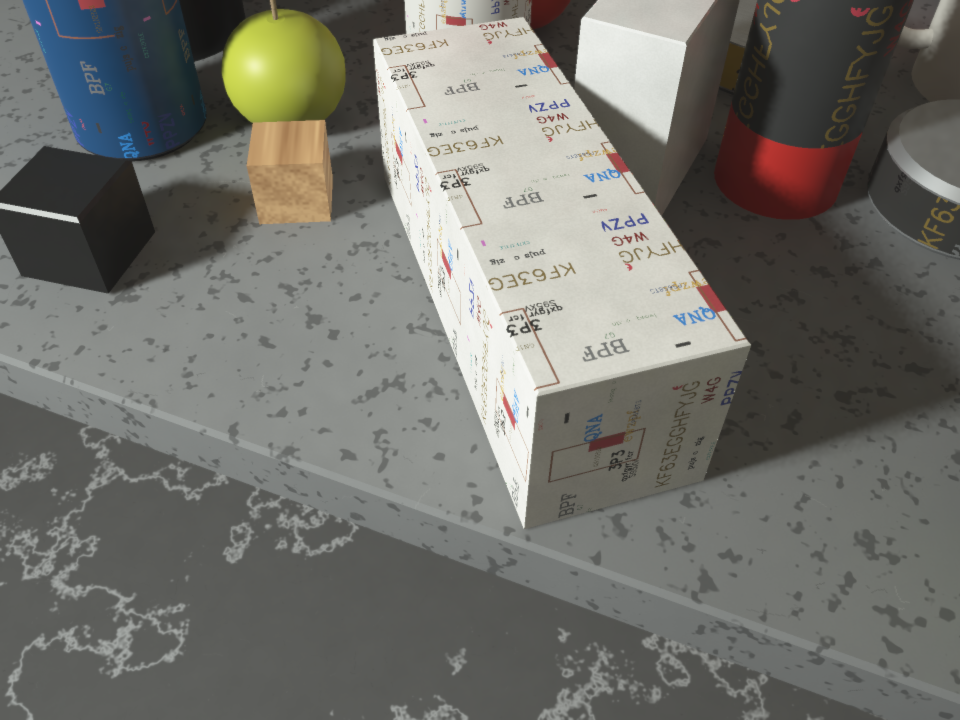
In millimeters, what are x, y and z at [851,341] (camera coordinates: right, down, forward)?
(154, -8, 372)

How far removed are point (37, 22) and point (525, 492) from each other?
301 mm

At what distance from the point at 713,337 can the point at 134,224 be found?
25.7cm

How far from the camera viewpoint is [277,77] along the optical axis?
0.424 meters

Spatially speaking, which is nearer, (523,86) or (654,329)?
(654,329)

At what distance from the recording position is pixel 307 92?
431 millimetres

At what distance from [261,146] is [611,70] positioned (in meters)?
0.157

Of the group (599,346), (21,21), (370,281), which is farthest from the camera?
(21,21)

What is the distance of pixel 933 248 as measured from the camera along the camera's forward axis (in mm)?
404

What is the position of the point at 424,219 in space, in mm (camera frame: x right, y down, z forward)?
(-22, -57, 362)

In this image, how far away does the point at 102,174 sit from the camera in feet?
1.221

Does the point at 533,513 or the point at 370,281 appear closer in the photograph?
the point at 533,513

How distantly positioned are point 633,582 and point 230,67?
303 mm

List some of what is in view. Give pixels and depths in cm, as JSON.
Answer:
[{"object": "cube", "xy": [74, 218], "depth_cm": 35.4}]

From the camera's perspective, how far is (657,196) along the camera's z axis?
0.395 meters

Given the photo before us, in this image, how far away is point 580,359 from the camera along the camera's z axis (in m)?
0.264

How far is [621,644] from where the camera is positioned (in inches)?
48.75

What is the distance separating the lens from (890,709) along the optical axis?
0.292 meters
